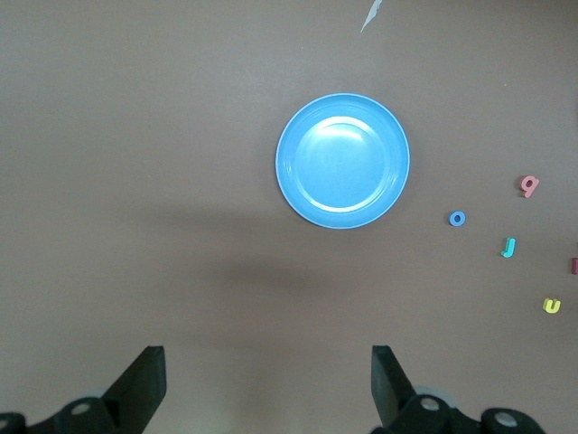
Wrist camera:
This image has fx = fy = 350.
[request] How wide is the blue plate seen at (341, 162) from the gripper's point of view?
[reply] Approximately 19.8 centimeters
